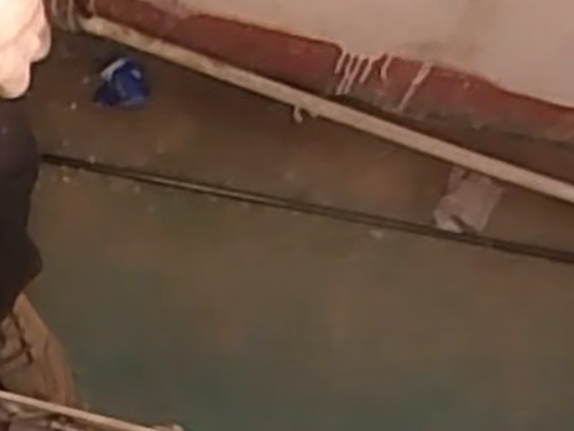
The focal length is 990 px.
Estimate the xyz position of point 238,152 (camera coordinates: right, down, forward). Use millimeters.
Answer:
(-66, -80, 1306)

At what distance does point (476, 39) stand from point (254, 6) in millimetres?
259

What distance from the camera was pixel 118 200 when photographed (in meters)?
1.264

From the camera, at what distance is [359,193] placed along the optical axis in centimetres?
132.3

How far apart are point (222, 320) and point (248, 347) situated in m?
0.047

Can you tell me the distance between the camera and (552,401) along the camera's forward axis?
1303 millimetres

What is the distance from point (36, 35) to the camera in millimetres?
624

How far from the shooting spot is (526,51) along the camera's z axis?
4.036 feet

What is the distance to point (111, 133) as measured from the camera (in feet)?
4.232

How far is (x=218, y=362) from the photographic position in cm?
122.4

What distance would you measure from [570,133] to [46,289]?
0.694 meters

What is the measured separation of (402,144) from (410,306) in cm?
21.0

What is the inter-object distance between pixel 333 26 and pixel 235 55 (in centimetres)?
12.6

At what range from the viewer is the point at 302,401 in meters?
1.226

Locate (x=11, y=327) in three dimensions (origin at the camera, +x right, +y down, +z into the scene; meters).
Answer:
(-0.309, 0.125, 1.080)

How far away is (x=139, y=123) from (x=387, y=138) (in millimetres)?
320

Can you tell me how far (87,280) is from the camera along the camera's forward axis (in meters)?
1.221

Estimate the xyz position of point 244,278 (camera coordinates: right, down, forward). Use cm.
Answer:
(-5.6, 7.9, 126.9)
